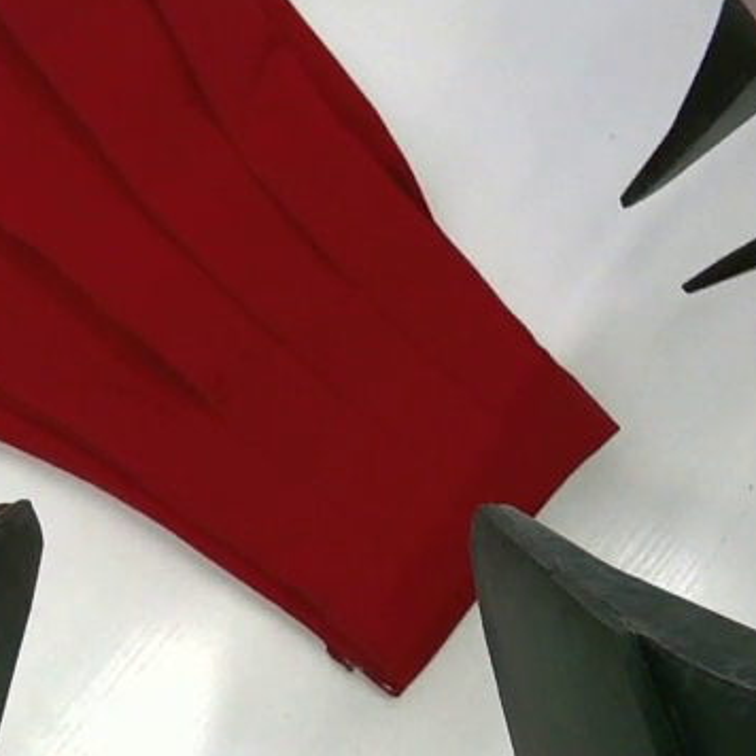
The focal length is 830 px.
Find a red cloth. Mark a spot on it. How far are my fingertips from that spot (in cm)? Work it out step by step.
Where the fingertips would meet: at (251, 518), depth: about 14.9 cm
Red cloth: at (124, 230), depth: about 41.4 cm
Forward = object depth - fingertip depth = 41.4 - 14.9 = 26.5 cm
Right of the fingertips: about -7.4 cm
Down from the fingertips: about -11.5 cm
Total distance = sqrt(forward^2 + right^2 + down^2) = sqrt(26.5^2 + (-7.4)^2 + (-11.5)^2) = 29.8 cm
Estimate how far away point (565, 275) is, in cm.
43.1
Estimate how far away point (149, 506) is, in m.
0.379
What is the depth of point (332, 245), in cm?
41.5
